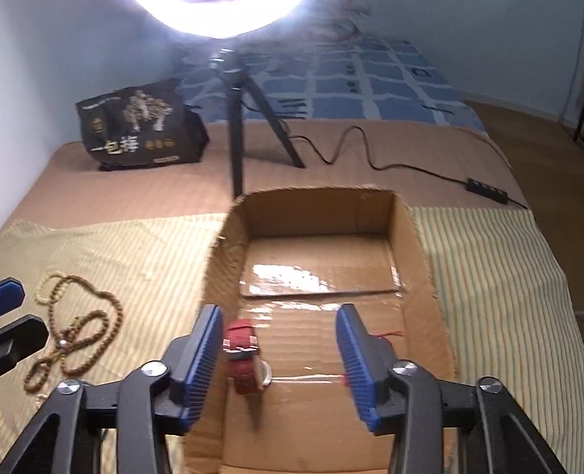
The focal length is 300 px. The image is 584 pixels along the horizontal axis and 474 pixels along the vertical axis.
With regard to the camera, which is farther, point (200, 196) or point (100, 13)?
point (100, 13)

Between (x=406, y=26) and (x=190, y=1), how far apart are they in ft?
4.57

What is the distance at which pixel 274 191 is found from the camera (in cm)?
29.7

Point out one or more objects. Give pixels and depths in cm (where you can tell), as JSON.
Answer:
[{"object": "wooden bead necklace", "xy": [84, 334]}, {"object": "cardboard box", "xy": [420, 262], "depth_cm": 23.8}, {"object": "red-strap watch", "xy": [244, 363], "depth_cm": 19.0}]

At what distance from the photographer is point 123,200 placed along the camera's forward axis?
0.42m

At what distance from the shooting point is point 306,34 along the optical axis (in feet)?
2.94

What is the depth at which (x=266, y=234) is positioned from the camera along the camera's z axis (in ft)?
1.09

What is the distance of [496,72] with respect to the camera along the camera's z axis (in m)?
1.21

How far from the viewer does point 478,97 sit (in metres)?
1.35

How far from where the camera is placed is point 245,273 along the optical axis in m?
0.30

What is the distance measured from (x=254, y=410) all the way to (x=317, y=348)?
76mm

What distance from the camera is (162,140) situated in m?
0.44

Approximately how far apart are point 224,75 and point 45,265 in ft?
1.23

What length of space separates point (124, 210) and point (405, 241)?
38.9 centimetres

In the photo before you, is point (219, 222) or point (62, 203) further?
point (62, 203)

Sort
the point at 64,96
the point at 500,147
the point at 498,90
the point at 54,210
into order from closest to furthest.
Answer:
the point at 54,210 < the point at 64,96 < the point at 500,147 < the point at 498,90

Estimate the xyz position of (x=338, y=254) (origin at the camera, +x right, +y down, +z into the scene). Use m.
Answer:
(0.049, 0.018, 0.312)

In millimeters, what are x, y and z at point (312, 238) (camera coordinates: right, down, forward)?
(22, 2, 329)
